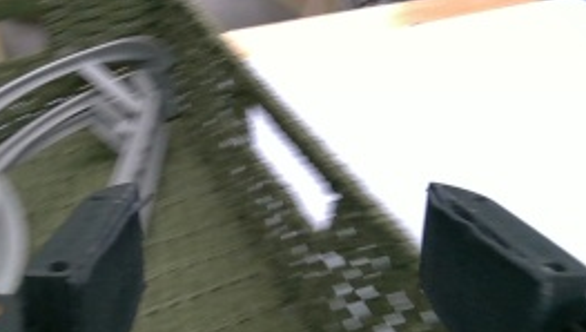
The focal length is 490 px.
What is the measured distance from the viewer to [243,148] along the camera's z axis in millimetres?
277

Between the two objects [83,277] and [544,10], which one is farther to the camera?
[544,10]

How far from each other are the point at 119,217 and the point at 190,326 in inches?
7.37

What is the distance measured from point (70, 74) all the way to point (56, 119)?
0.046 m

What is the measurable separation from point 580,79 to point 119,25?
470 millimetres

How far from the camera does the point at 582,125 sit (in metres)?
0.477

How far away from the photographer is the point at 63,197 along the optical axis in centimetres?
30.8

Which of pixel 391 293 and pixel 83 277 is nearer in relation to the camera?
pixel 83 277

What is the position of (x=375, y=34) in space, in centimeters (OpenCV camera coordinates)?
(9.1, -14.8, 57.1)

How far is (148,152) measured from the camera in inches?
12.78

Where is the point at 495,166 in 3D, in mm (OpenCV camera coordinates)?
(161, 1, 412)

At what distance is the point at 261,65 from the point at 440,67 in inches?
7.33

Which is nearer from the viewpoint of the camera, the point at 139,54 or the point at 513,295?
the point at 513,295

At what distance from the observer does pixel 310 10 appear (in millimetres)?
1964

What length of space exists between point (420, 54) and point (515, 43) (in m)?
0.130

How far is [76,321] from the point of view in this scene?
0.065 m

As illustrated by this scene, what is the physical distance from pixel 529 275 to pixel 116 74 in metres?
0.329

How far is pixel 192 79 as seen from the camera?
0.321 metres

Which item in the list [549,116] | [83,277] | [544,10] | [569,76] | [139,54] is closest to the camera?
[83,277]

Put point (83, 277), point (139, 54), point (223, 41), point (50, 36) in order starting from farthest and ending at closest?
1. point (139, 54)
2. point (50, 36)
3. point (223, 41)
4. point (83, 277)

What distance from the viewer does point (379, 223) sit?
17.8 centimetres

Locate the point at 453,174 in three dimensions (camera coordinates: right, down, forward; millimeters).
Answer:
(123, 8, 396)

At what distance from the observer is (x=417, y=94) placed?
48.3 centimetres
